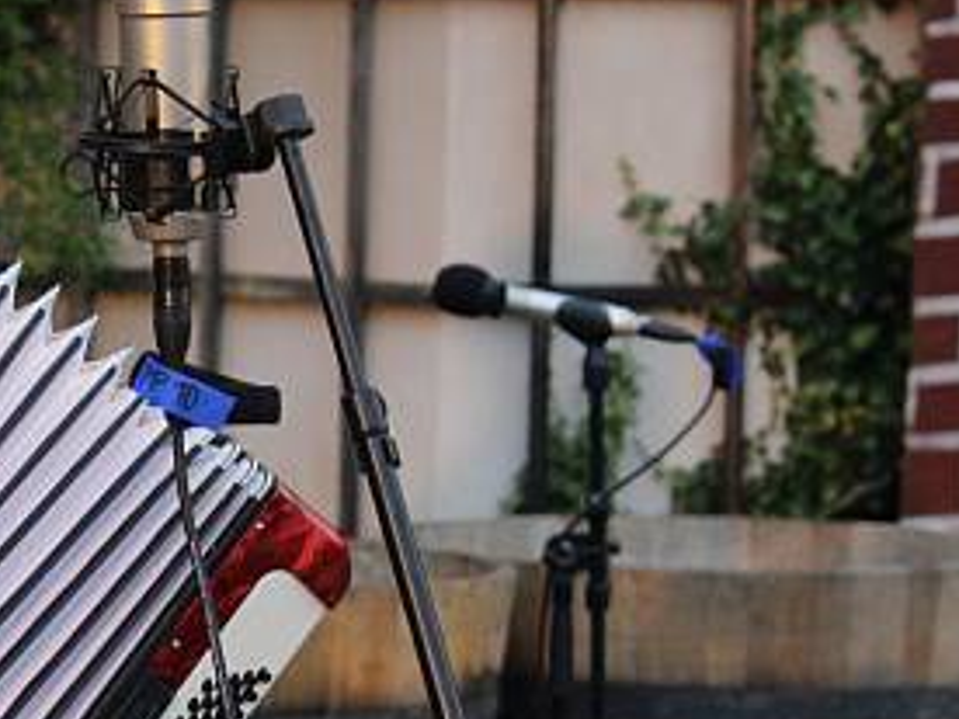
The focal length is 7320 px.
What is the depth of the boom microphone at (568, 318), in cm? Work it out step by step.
Edges: (434, 281), (743, 369)
True span parallel to the image plane ≈ 36.5 cm
Apparent span = √((743 − 434)² + (369 − 281)²) = 321 px
Distance = focal length × true span ÷ apparent span = 7320 × 36.5 ÷ 321 = 832.3 cm
